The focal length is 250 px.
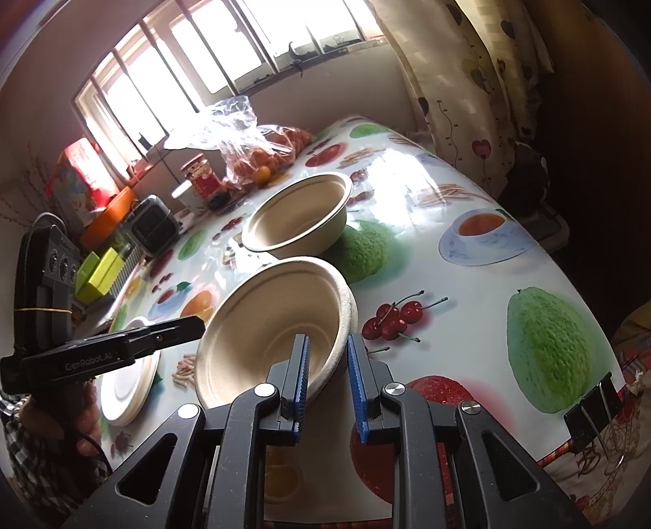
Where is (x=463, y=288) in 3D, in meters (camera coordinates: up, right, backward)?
(-0.009, 0.103, -0.166)

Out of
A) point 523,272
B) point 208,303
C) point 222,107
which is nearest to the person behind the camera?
point 523,272

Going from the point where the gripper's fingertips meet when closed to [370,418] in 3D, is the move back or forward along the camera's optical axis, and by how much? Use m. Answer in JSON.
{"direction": "back", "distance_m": 0.059}

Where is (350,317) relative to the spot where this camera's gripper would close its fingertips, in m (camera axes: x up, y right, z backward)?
(0.015, 0.013, -0.003)

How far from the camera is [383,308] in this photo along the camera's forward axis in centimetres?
19.1

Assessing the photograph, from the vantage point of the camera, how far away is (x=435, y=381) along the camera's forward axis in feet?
0.449

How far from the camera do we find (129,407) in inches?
8.07

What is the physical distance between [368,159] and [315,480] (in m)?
0.405

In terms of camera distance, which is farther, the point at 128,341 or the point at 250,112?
the point at 250,112

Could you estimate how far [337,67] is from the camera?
0.533m

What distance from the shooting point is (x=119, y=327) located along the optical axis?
40.4 cm

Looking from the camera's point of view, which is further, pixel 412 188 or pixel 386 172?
pixel 386 172

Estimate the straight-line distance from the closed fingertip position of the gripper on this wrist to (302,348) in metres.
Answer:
0.026

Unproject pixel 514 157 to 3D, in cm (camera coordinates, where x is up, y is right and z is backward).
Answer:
(27.2, 43.1, -40.0)

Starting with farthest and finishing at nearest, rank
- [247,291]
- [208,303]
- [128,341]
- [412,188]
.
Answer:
[208,303], [412,188], [247,291], [128,341]

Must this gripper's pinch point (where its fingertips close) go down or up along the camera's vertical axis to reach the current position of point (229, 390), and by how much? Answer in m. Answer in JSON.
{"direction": "down", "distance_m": 0.043}

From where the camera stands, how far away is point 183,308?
324 millimetres

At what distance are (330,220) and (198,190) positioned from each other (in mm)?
435

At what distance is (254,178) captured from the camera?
499 mm

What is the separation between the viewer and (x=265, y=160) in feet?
1.599

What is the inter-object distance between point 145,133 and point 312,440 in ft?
3.343

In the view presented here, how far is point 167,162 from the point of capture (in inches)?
27.25

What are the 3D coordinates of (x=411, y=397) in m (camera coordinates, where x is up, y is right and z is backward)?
(-0.040, 0.029, -0.072)

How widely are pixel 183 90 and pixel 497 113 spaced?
0.877 metres

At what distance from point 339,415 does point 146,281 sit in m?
0.546

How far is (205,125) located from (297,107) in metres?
0.276

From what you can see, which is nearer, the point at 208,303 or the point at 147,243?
the point at 208,303
